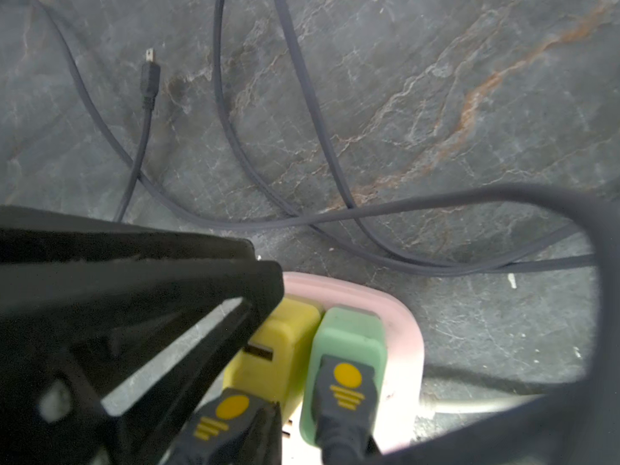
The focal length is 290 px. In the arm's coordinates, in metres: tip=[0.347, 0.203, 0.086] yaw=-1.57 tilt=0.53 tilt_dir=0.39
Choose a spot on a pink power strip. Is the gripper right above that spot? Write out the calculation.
Pink power strip: pixel (333, 292)
Where the gripper would land: (339, 346)
Offset right in the image ≈ 0.000 m
Offset up in the image ≈ 0.033 m
Image right, in the arm's axes = (cos(yaw), sin(yaw)) = (cos(-1.57), sin(-1.57)) = (0.001, -1.000)
Image up, in the arm's axes = (-sin(yaw), cos(yaw)) = (1.000, 0.001)
Move = offset right · image right + offset up · image up = 0.000 · (0.001, -1.000) + 0.033 · (1.000, 0.001) = (0.033, 0.000) m
Target = tip + move = (0.347, 0.203) + (0.033, 0.000) = (0.380, 0.203) m
Length of the move = √(0.033² + 0.000²) = 0.033 m
Lined up (within 0.02 m)? 0.033 ≥ 0.02, so no
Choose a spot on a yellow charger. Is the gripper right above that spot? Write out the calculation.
Yellow charger: pixel (268, 370)
Where the gripper would land: (339, 346)
Offset right in the image ≈ -0.016 m
Offset up in the image ≈ 0.012 m (as if seen from straight overhead; perspective puts the point's pixel below the landing spot)
Image right, in the arm's axes = (cos(yaw), sin(yaw)) = (cos(-1.57), sin(-1.57)) = (0.001, -1.000)
Image up, in the arm's axes = (-sin(yaw), cos(yaw)) = (1.000, 0.001)
Move = offset right · image right + offset up · image up = -0.016 · (0.001, -1.000) + 0.012 · (1.000, 0.001) = (0.012, 0.016) m
Target = tip + move = (0.347, 0.203) + (0.012, 0.016) = (0.359, 0.219) m
Length of the move = √(0.012² + 0.016²) = 0.02000 m
Lined up (within 0.02 m)? 0.02000 ≥ 0.02, so no
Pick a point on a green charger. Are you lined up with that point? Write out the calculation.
Green charger: pixel (350, 336)
Where the gripper would land: (339, 346)
Offset right in the image ≈ 0.012 m
Offset up in the image ≈ 0.024 m
Image right, in the arm's axes = (cos(yaw), sin(yaw)) = (cos(-1.57), sin(-1.57)) = (0.001, -1.000)
Image up, in the arm's axes = (-sin(yaw), cos(yaw)) = (1.000, 0.001)
Move = offset right · image right + offset up · image up = 0.012 · (0.001, -1.000) + 0.024 · (1.000, 0.001) = (0.024, -0.012) m
Target = tip + move = (0.347, 0.203) + (0.024, -0.012) = (0.371, 0.191) m
Length of the move = √(0.024² + (-0.012)²) = 0.027 m
Lined up (within 0.02 m)? 0.027 ≥ 0.02, so no
